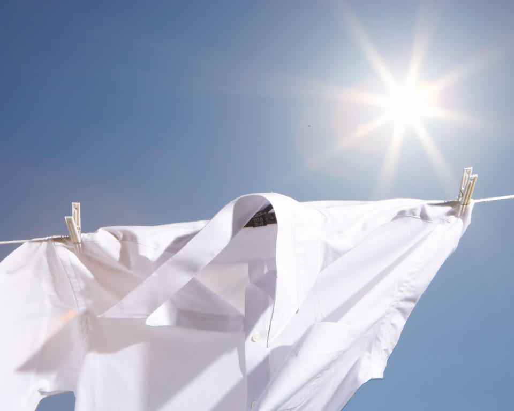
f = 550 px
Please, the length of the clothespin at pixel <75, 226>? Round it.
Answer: It's 0.06m long.
